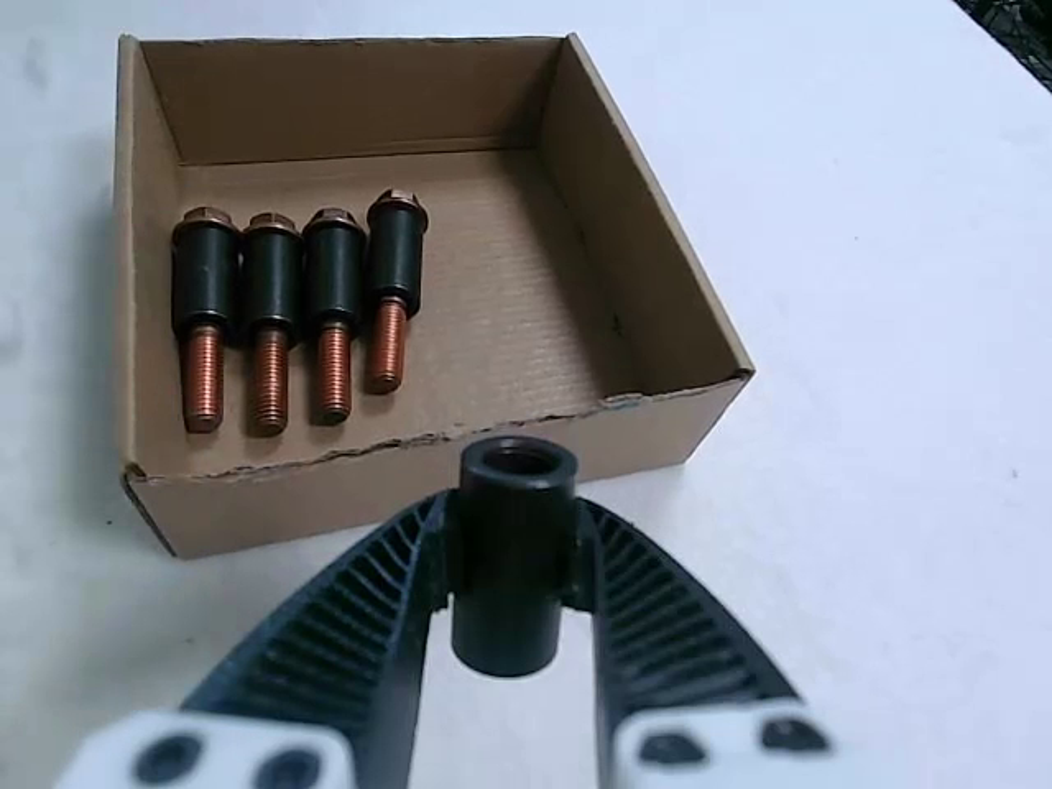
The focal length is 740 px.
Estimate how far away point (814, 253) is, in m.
0.298
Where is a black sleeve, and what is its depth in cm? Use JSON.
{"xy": [513, 551], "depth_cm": 12.3}
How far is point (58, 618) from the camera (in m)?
0.180
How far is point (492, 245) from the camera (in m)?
0.269
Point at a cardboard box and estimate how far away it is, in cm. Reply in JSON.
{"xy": [650, 314], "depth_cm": 23.6}
